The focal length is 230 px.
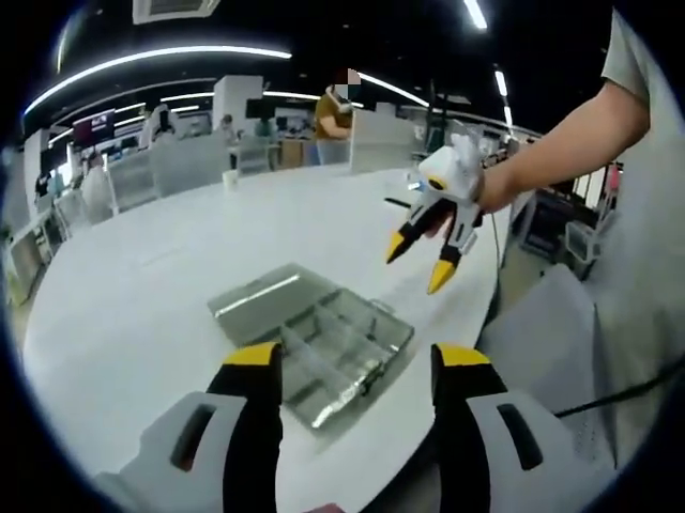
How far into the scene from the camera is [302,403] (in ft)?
0.652

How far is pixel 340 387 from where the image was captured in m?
0.202

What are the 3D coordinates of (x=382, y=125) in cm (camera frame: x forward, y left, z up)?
(127.9, -19.2, 77.8)

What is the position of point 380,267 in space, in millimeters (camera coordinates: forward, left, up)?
(440, -55, -37)

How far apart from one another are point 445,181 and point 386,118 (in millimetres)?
1290

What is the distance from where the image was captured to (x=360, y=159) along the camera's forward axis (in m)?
1.238

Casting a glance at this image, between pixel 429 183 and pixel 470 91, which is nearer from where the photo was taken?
pixel 429 183

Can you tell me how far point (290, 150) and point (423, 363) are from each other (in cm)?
413.5

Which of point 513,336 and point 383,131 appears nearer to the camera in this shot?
point 513,336

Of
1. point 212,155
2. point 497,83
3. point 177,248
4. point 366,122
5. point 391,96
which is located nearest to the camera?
point 177,248

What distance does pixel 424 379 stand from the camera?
0.773 ft

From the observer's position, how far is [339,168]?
1.371 m

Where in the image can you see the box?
(313,342)

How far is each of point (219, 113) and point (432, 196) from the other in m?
4.780

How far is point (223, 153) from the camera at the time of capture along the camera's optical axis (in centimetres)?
102.0

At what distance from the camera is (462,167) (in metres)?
0.233

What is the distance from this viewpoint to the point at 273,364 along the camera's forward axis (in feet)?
0.270

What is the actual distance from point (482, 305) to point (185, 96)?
5645 millimetres
